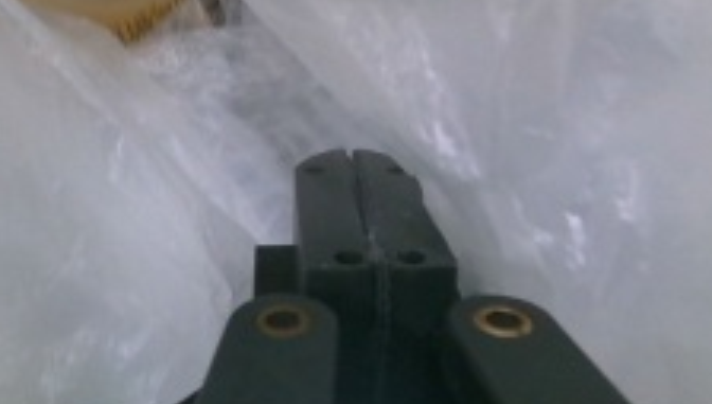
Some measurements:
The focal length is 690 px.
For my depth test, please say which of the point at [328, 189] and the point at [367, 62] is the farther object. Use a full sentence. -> Looking at the point at [328, 189] and the point at [367, 62], the one further back is the point at [367, 62].
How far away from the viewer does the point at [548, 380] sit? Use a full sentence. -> The z-distance from the camera to the point at [548, 380] is 6.9 cm.
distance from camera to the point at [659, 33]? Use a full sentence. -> The estimated depth of the point at [659, 33] from the camera is 19.0 cm.
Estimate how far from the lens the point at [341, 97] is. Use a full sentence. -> The camera sees the point at [341, 97] at a depth of 17.8 cm.
